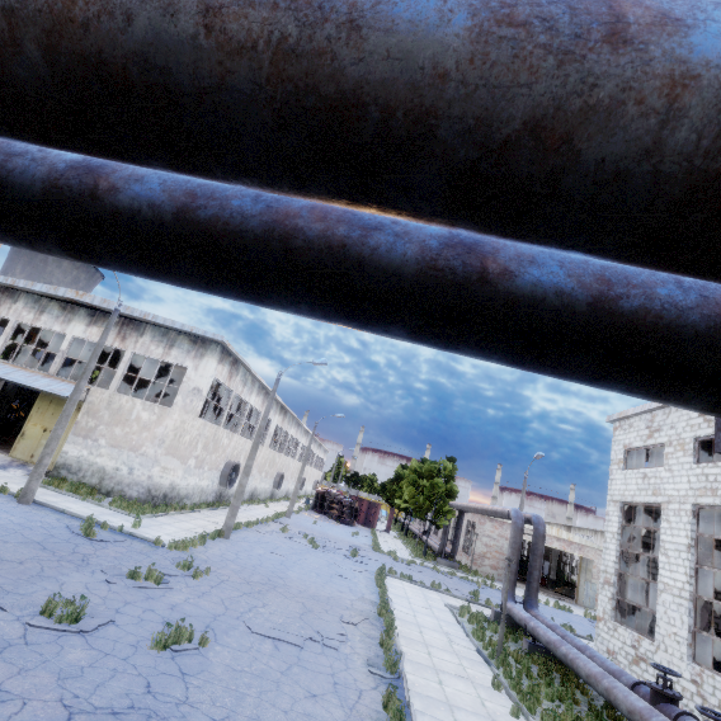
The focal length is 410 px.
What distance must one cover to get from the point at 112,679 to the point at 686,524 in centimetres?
1856

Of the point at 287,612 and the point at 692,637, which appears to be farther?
the point at 692,637

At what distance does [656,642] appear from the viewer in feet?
51.0

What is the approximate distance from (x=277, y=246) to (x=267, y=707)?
28.9ft

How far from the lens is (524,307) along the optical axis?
172 cm

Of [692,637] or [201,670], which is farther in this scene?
[692,637]

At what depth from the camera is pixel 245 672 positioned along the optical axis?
8.24 m

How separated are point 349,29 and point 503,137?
1.33 ft

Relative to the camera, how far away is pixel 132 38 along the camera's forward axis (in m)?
0.94

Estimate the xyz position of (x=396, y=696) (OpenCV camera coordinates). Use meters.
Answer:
(0.73, 6.98, 8.50)

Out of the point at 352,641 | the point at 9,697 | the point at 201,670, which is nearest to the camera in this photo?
the point at 9,697

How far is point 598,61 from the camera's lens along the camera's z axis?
83cm

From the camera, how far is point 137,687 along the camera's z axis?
668 centimetres

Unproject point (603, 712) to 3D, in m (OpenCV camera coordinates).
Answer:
(6.61, 9.63, 11.41)

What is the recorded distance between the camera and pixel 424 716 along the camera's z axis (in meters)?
8.63

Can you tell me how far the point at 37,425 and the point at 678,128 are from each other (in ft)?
96.3

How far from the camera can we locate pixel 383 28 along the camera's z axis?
866mm

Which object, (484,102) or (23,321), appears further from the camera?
(23,321)

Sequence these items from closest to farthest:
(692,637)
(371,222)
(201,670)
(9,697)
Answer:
(371,222) < (9,697) < (201,670) < (692,637)

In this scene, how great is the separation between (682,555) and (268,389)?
91.6 ft

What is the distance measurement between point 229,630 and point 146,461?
14806 millimetres

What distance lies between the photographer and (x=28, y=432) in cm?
2246

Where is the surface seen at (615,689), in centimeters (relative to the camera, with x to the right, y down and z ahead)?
(642, 835, 1059)
